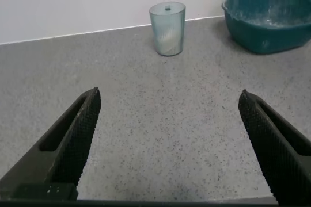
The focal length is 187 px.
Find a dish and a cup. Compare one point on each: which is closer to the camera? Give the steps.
Dish: at (272, 31), depth ≈ 36.7 cm
Cup: at (167, 28), depth ≈ 42.2 cm
Comparison: 36.7 < 42.2
Closer: dish
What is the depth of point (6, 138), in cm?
34.5
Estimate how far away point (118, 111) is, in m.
0.362
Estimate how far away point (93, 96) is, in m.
0.110
